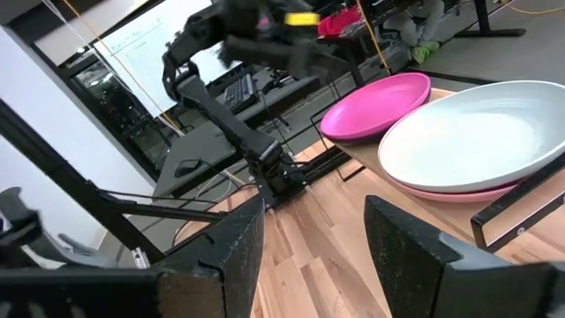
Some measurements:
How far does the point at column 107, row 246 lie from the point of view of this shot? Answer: About 2.89 meters.
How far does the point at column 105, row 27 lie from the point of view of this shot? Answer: About 2.95 meters.
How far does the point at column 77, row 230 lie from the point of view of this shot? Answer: About 2.70 meters.
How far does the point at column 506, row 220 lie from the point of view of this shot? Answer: About 0.25 meters.
